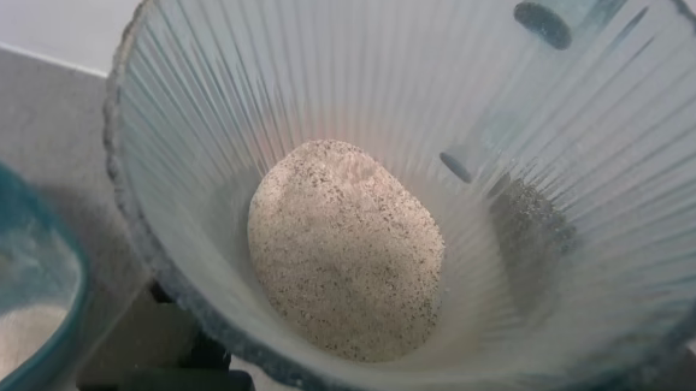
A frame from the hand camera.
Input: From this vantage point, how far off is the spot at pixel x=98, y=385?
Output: 0.066 m.
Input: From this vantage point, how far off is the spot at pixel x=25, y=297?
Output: 0.296 m.
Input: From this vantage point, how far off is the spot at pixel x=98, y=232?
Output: 0.345 m.
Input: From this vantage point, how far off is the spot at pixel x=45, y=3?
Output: 0.433 m.
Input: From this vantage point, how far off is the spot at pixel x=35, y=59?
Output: 0.480 m.
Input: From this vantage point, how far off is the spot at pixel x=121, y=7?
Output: 0.415 m.
